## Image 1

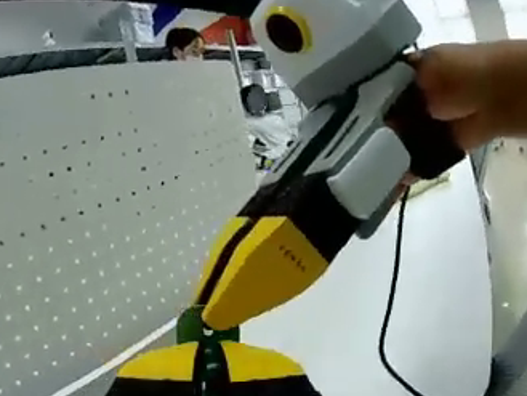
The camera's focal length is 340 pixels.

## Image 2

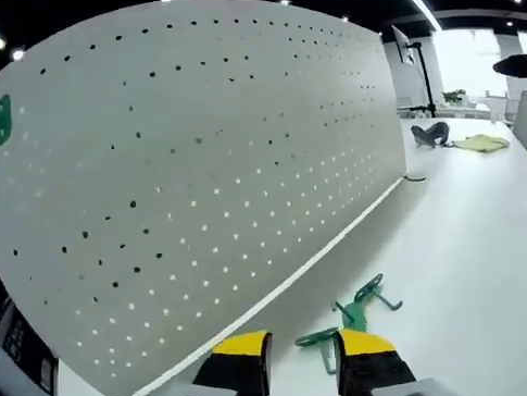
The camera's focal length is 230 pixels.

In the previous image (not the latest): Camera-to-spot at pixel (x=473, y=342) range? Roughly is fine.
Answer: 31 cm
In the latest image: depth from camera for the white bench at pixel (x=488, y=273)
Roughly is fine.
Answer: 16 cm
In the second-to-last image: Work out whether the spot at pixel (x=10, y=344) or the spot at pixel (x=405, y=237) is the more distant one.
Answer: the spot at pixel (x=405, y=237)
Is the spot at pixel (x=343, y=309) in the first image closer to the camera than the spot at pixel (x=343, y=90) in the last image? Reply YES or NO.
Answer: NO
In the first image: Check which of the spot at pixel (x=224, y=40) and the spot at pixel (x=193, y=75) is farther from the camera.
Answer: the spot at pixel (x=224, y=40)
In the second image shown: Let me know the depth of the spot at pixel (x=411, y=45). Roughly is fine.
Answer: 142 cm
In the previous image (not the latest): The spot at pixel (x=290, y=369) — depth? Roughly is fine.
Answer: 8 cm
